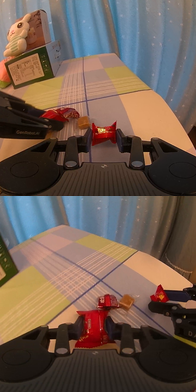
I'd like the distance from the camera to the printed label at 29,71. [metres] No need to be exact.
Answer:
About 0.37 meters
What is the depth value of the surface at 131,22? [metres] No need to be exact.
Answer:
About 0.52 meters
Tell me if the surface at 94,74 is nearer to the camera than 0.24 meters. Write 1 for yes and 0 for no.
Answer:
0
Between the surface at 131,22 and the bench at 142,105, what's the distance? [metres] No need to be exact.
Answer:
About 0.54 meters
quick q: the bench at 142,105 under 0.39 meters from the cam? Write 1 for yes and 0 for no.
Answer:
1
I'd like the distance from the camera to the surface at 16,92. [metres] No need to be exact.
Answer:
About 0.37 meters
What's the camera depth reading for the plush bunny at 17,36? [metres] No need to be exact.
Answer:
About 0.32 meters
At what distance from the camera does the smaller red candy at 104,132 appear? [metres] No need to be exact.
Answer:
About 0.14 meters
